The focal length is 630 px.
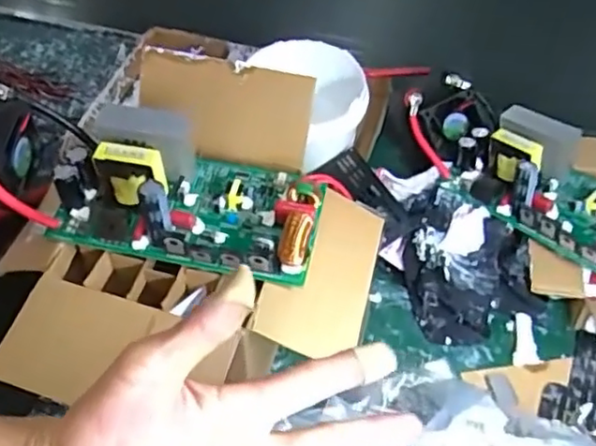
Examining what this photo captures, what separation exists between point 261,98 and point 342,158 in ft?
0.502

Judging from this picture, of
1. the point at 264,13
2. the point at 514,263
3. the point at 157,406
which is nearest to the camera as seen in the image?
the point at 157,406

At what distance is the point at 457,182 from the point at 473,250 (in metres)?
0.085

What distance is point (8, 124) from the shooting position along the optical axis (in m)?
0.423

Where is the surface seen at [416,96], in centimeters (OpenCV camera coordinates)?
(12.0, -12.9, 63.6)

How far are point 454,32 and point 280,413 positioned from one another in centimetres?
130.7

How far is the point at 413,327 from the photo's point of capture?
1.845 feet

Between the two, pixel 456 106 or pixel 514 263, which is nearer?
pixel 514 263

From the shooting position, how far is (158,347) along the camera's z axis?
278 mm

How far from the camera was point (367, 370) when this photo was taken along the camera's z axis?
1.037 feet

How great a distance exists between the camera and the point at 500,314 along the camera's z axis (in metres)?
0.576

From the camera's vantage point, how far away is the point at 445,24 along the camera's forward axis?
57.19 inches

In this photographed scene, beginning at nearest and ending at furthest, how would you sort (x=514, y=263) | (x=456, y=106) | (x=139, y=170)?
1. (x=139, y=170)
2. (x=514, y=263)
3. (x=456, y=106)

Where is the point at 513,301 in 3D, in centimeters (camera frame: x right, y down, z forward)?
(18.7, 6.7, 57.1)

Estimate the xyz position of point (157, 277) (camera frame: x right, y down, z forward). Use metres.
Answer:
(-0.099, 0.038, 0.443)

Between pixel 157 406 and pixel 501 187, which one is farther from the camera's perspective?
pixel 501 187

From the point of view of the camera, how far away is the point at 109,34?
837 mm

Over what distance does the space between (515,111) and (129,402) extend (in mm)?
470

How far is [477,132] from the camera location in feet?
2.045

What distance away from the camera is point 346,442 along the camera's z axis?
12.33 inches

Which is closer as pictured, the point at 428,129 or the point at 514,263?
the point at 514,263

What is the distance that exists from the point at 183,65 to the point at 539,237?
338 mm

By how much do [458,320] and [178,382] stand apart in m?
0.329
